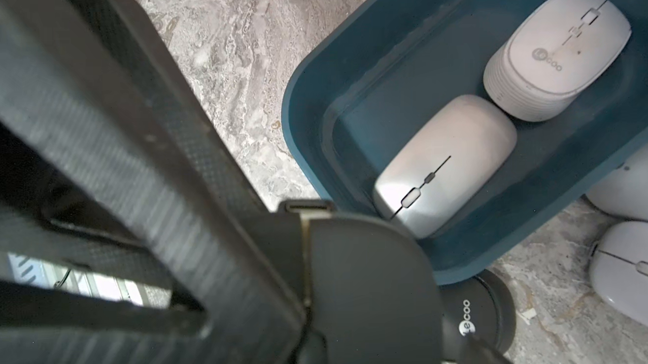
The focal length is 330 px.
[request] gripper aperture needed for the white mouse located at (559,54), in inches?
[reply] Somewhere near 2.2 in.
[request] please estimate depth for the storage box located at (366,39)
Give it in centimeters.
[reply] The depth is 24.9 cm.
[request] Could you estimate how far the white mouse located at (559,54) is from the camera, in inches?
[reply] Somewhere near 8.6 in.
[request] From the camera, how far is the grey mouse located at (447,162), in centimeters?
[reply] Close to 23.4 cm.
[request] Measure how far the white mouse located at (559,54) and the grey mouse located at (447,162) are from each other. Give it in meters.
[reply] I get 0.096 m.
